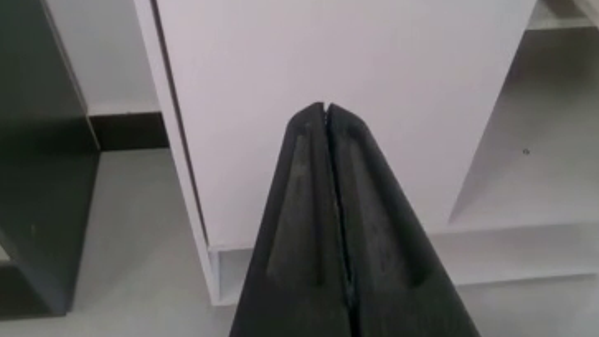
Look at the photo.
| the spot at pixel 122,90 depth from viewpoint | 43.6 cm |
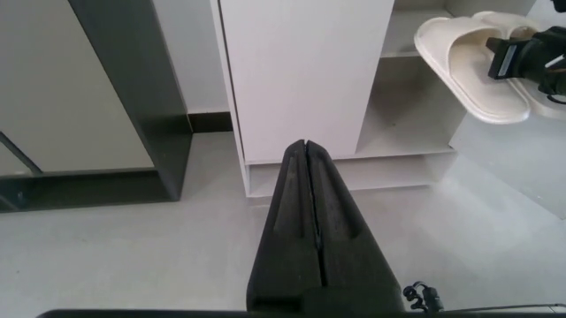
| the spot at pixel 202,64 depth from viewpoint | 44.9 cm |
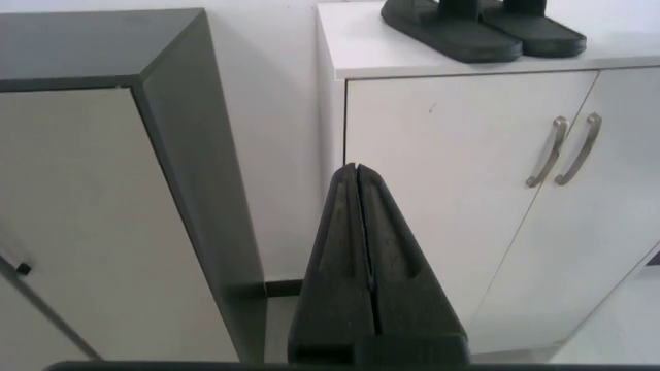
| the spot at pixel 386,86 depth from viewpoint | 17.5 cm |
